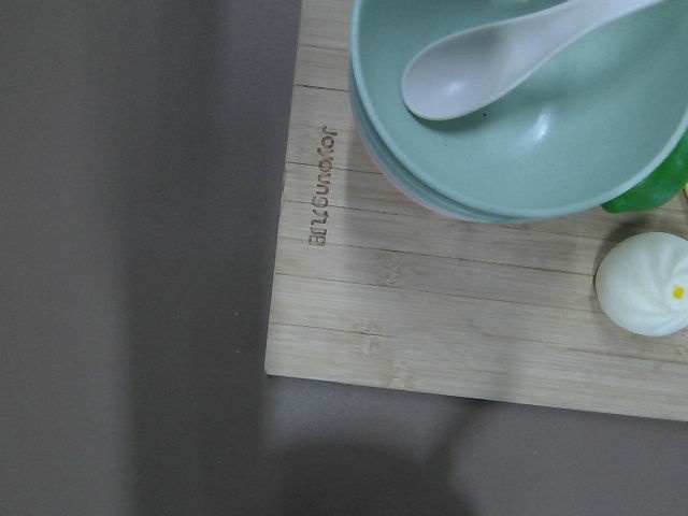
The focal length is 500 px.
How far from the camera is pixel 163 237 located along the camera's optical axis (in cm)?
31.5

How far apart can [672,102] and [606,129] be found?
0.027 m

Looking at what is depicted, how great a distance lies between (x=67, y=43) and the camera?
303 mm

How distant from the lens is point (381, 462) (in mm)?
329

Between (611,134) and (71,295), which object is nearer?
(611,134)

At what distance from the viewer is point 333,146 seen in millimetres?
292

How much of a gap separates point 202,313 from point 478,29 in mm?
227

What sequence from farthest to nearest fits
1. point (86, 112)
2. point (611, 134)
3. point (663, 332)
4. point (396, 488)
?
point (396, 488)
point (86, 112)
point (663, 332)
point (611, 134)

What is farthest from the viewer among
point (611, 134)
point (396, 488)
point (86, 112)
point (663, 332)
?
point (396, 488)

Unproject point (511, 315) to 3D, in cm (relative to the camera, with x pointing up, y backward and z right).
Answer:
(-3.6, -30.3, 10.1)

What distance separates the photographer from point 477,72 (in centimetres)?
22.6

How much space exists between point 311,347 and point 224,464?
0.104m

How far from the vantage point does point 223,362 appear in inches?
12.73

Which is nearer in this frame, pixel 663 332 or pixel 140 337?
pixel 663 332

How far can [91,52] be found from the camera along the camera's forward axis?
30.3 cm

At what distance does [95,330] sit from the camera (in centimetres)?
32.2

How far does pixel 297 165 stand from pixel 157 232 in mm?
101

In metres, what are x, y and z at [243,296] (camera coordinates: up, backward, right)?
(-0.025, -0.318, -0.065)

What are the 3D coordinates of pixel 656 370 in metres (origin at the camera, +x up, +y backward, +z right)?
(-0.071, -0.307, 0.193)

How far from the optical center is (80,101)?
1.006ft

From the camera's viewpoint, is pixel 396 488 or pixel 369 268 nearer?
pixel 369 268

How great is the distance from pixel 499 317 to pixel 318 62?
0.609ft

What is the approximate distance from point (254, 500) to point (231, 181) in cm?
21.2
